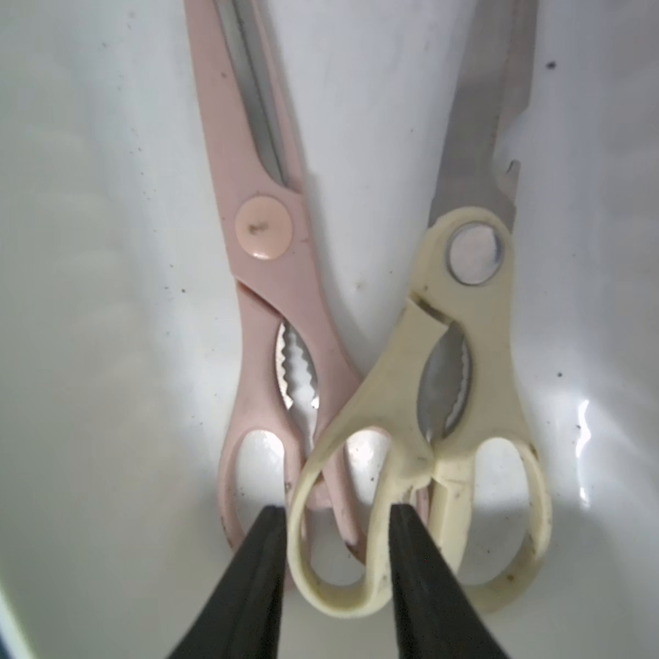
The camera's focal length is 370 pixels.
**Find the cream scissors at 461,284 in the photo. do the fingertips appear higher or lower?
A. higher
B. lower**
B.

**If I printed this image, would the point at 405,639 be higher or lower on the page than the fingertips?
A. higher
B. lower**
B.

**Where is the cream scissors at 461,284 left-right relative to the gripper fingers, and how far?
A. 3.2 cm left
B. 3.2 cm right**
B.

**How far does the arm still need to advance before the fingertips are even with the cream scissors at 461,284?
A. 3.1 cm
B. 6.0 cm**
A.

